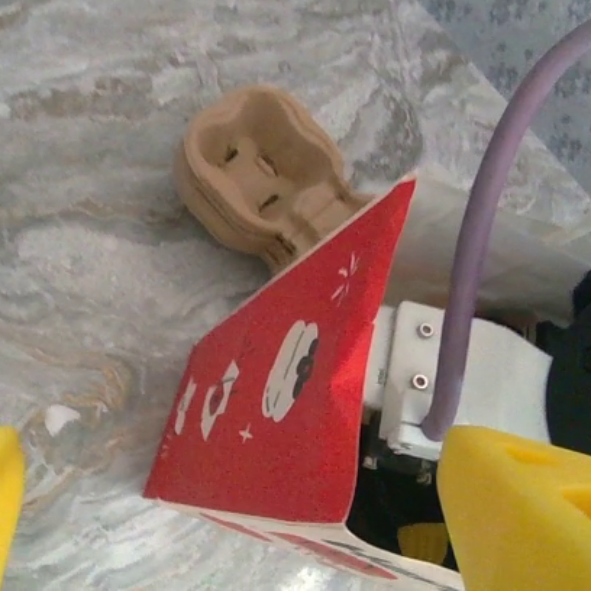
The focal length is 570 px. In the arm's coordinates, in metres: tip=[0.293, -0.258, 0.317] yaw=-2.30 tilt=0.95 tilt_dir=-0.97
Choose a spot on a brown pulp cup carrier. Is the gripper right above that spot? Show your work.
Brown pulp cup carrier: pixel (260, 171)
Spot straight below the gripper: (77, 506)
Gap right in the picture ≈ 0.107 m
Gap up in the picture ≈ 0.235 m
Picture right, in the arm's axes = (cos(yaw), sin(yaw)) = (cos(-2.30), sin(-2.30)) = (-0.666, -0.746)
Picture up, in the arm's axes = (-sin(yaw), cos(yaw)) = (0.746, -0.666)
Move = gap right · picture right + gap up · picture up = 0.107 · (-0.666, -0.746) + 0.235 · (0.746, -0.666) = (0.104, -0.236) m
New position = tip + move = (0.293, -0.258) + (0.104, -0.236) = (0.397, -0.494) m
Length of the move = √(0.104² + (-0.236)²) = 0.258 m
Lined up (within 0.02 m)? 0.258 ≥ 0.02, so no
